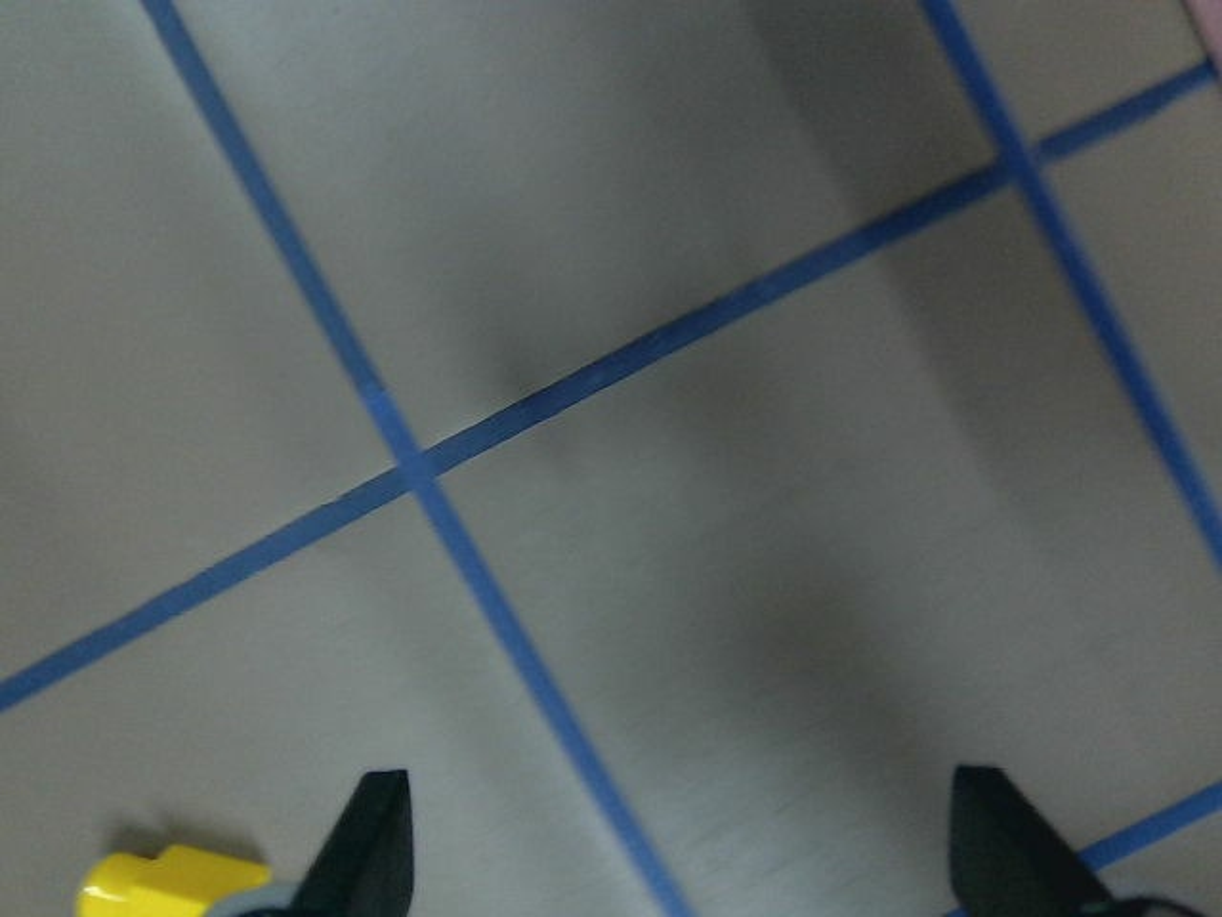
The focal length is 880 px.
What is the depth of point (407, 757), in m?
0.318
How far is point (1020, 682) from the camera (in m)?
0.313
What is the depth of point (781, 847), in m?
0.320
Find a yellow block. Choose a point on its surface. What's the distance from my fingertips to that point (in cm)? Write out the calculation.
Where the fingertips would meet: at (684, 778), depth: about 16.0 cm
Yellow block: at (172, 883), depth: about 30.7 cm
Ahead = object depth - fingertip depth = 30.7 - 16.0 = 14.7 cm
Right of the fingertips: about -16.8 cm
Down from the fingertips: about 9.0 cm
Straight-line distance = sqrt(ahead^2 + right^2 + down^2) = sqrt(14.7^2 + (-16.8)^2 + 9.0^2) = 24.1 cm
